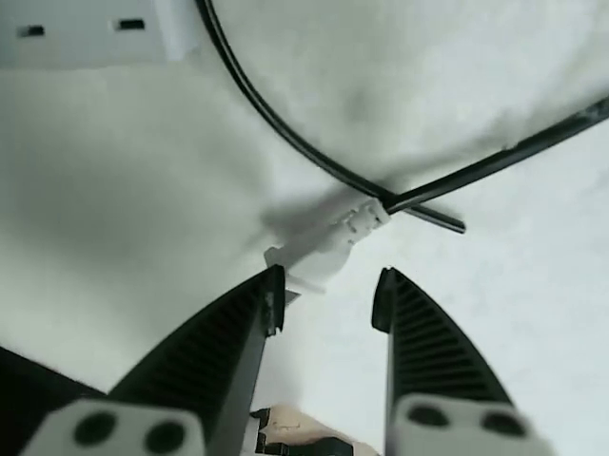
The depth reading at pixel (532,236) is 13.8 cm.
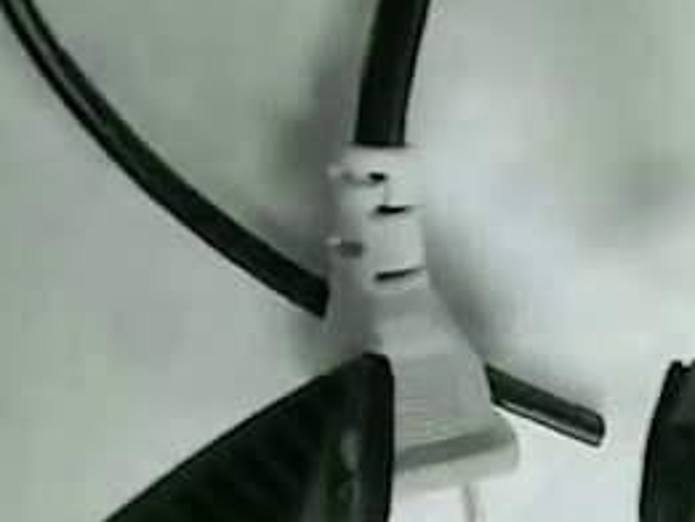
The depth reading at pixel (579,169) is 13.3 cm.
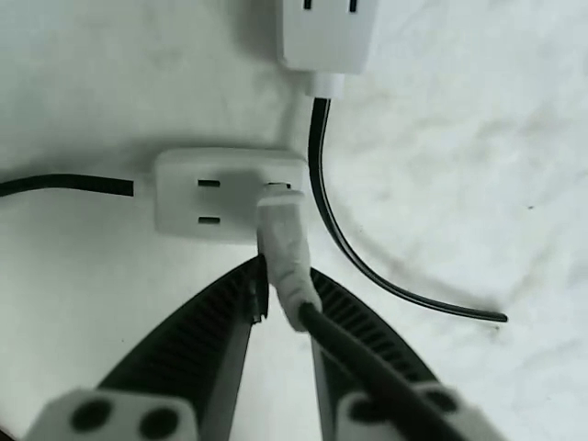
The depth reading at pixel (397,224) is 14.5 cm.
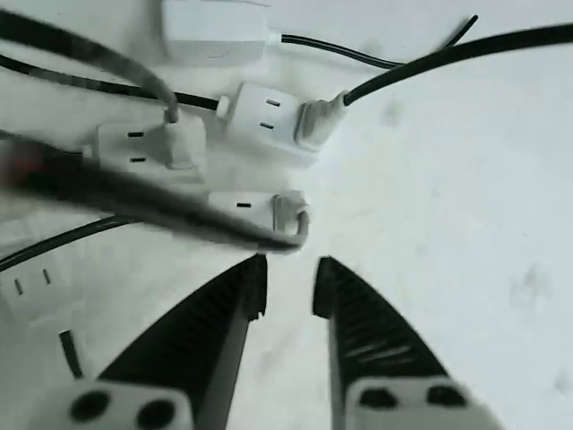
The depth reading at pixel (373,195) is 22.0 cm.
